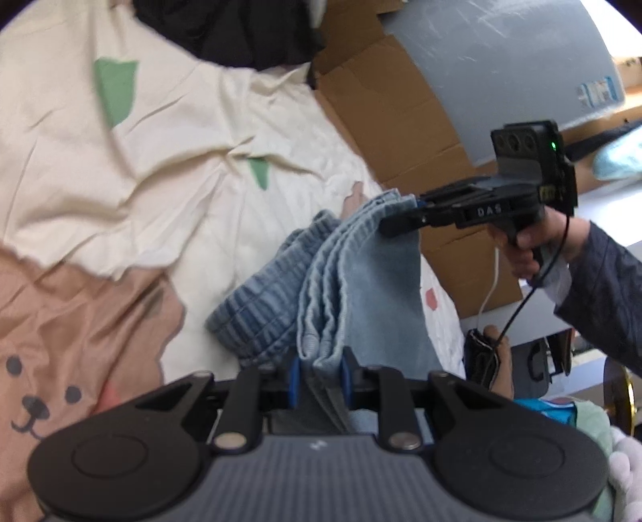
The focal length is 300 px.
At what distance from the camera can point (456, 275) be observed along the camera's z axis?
722 mm

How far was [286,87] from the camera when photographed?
1.235 ft

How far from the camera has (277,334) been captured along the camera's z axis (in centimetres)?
18.4

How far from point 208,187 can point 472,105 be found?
24.89 inches

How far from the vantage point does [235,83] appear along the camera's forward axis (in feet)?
0.871

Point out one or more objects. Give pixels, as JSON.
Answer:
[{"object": "jeans", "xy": [361, 281]}]

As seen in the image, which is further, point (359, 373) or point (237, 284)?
point (237, 284)

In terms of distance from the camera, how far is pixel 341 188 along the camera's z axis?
0.435 meters

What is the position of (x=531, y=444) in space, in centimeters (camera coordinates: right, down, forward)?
(4.9, 3.8, 4.8)

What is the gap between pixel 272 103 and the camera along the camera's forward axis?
1.141 feet

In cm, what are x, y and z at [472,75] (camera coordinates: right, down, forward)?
(34.4, -46.5, 48.6)

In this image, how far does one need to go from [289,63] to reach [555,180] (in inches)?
14.63

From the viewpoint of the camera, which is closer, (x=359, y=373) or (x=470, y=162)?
(x=359, y=373)

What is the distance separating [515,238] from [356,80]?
0.513 metres

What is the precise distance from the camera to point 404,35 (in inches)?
18.72

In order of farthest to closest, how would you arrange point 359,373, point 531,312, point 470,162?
point 531,312
point 470,162
point 359,373

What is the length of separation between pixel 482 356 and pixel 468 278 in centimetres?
20.7

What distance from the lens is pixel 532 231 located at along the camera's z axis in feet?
0.881
